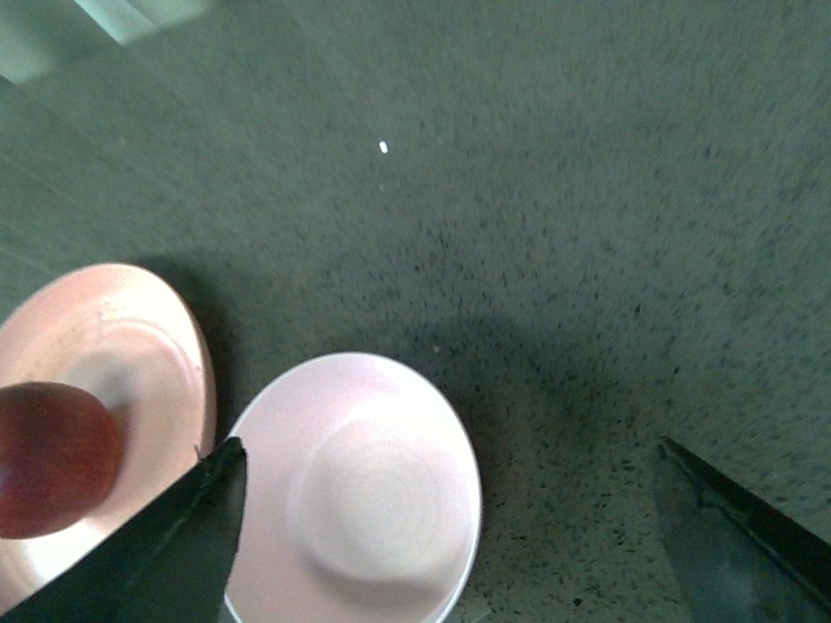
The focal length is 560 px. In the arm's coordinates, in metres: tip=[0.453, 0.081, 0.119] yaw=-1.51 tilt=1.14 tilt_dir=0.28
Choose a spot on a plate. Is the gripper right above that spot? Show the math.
Plate: pixel (109, 329)
Going straight down, the gripper lands at: (579, 577)
Gap right in the picture ≈ -0.283 m
Gap up in the picture ≈ 0.164 m
Picture right, in the arm's axes = (cos(yaw), sin(yaw)) = (cos(-1.51), sin(-1.51)) = (0.061, -0.998)
Picture up, in the arm's axes = (-sin(yaw), cos(yaw)) = (0.998, 0.061)
Move = gap right × picture right + gap up × picture up = -0.283 × (0.061, -0.998) + 0.164 × (0.998, 0.061) = (0.146, 0.292) m
New position = tip + move = (0.453, 0.081) + (0.146, 0.292) = (0.599, 0.373) m
Distance to move = √(0.146² + 0.292²) = 0.326 m
Lined up (within 0.02 m)? 0.326 ≥ 0.02, so no
